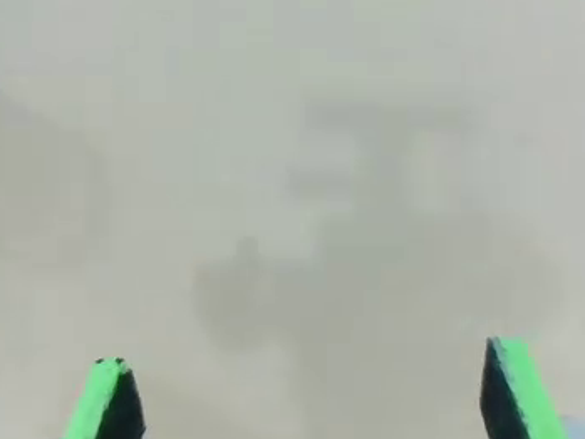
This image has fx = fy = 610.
For this image, determine the depth of the spot at pixel [232, 250]. (Unit: mm) Answer in a sentence.
It's 303 mm away.
How far away does the spot at pixel [324, 342] sit from the point where this was shot in mm? Tell me briefly.
About 304 mm.
How far does the camera sit from the spot at pixel [376, 215] in mm? Answer in a sentence.
Its depth is about 299 mm.
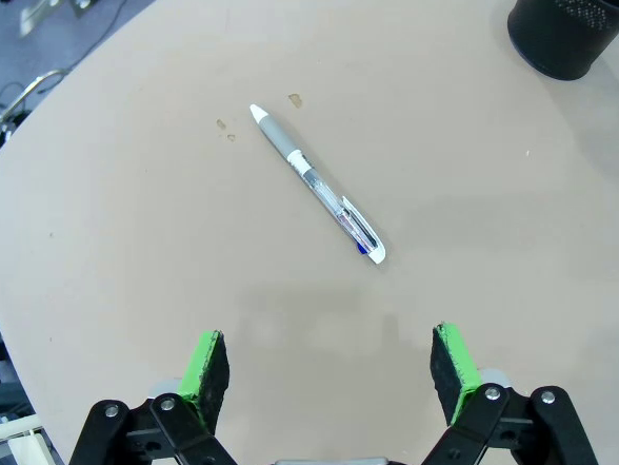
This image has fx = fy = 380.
For this image, determine the depth of the white pen seen at [315, 183]. (Unit: mm) Answer in a sentence.
It's 246 mm away.
How far away does the spot at pixel [396, 292] sit from the point where this was shot in mm? Tell me briefly.
About 237 mm.
How far does the camera sit from the spot at pixel [177, 266] in mm? Answer in a sentence.
Its depth is about 263 mm.
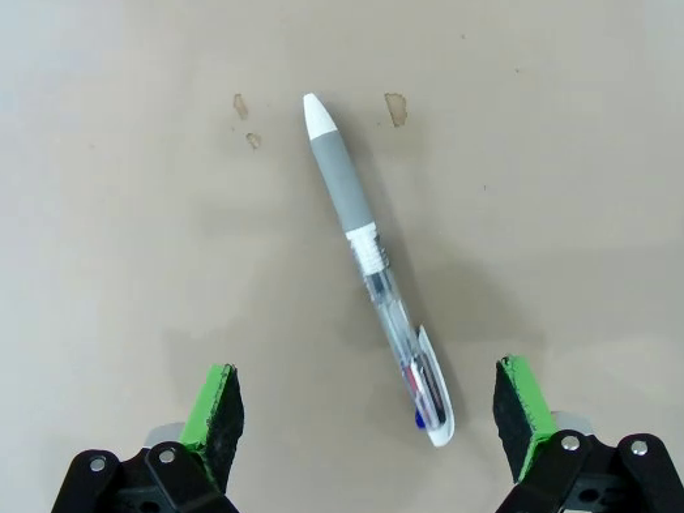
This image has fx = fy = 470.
For this image, determine the depth of the spot at pixel [329, 132]. (Unit: mm) Answer in a sentence.
It's 159 mm away.
How far away does the spot at pixel [28, 219] sit from the point where this was shot in mm? Tell me briefly.
About 192 mm.
How far does the camera sit from the white pen seen at [372, 264] in mm? Answer in a sentence.
Its depth is about 164 mm.
